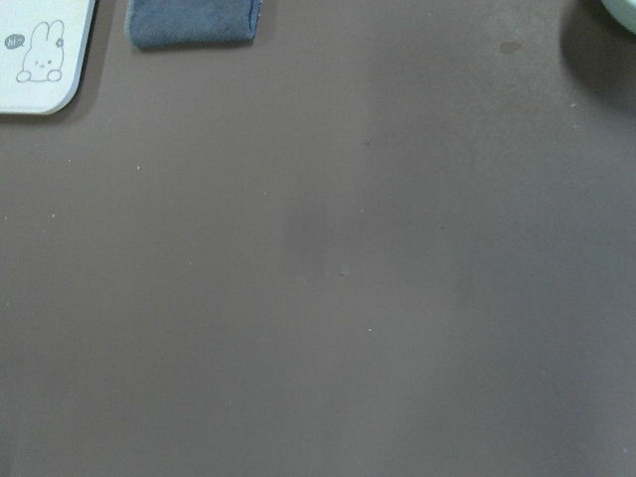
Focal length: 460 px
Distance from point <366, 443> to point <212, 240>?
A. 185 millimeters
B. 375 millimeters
A
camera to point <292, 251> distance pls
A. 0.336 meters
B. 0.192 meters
A
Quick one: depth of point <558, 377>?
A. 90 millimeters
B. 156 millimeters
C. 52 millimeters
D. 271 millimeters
D
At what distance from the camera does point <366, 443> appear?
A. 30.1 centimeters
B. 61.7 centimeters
A
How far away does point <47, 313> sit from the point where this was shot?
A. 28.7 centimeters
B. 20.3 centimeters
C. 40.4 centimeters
C
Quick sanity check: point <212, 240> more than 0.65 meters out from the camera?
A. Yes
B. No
B
